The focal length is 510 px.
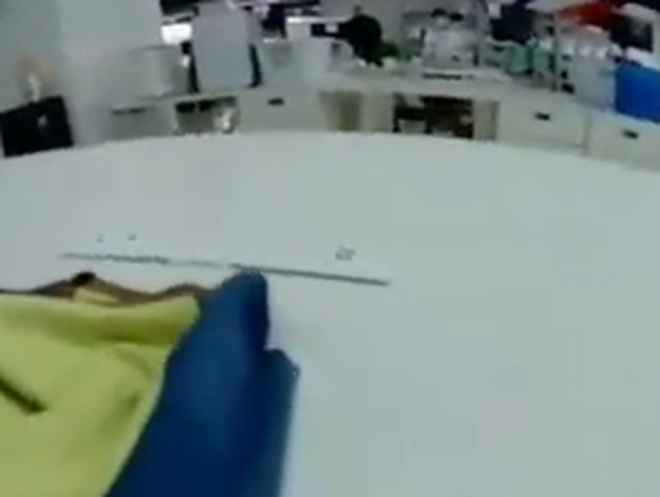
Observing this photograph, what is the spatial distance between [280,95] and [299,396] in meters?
2.22

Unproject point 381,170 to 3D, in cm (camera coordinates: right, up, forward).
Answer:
(6.9, 10.2, 65.0)

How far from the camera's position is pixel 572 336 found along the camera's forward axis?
0.28m

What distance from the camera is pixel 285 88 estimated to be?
228.6cm

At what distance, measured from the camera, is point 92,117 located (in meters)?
2.59

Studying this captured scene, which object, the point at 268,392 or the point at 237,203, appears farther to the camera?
the point at 237,203

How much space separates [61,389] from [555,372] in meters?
0.26

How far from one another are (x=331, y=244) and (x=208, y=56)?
7.121 feet

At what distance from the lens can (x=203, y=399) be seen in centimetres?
19.7

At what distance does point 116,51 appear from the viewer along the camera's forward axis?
273.9cm

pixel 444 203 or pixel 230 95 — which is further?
pixel 230 95

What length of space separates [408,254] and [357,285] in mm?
68

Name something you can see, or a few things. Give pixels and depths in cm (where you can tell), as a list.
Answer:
- strip (220, 264)
- blue sleeve (191, 469): 16.0 cm

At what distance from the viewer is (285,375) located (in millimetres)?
242

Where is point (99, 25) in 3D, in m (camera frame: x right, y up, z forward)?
(-1.248, 1.400, 2.599)

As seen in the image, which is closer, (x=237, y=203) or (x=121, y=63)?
(x=237, y=203)

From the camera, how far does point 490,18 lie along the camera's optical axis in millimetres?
5120

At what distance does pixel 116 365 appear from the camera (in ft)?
0.82
